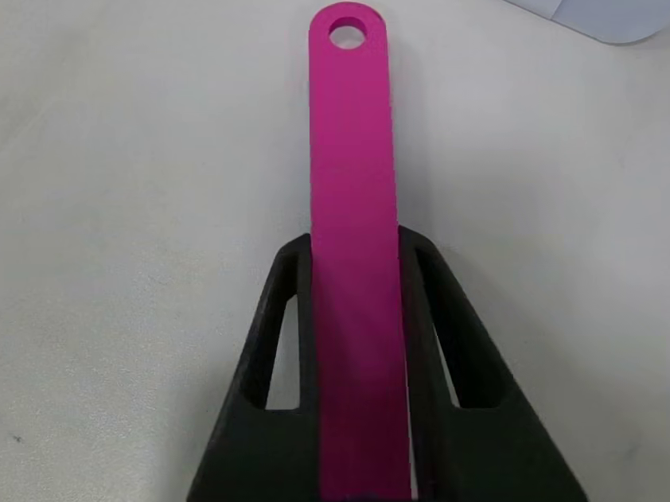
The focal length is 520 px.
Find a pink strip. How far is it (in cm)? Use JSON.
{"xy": [351, 139], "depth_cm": 12.4}
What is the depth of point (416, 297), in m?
0.11
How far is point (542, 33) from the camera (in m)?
0.14
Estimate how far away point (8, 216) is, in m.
0.13
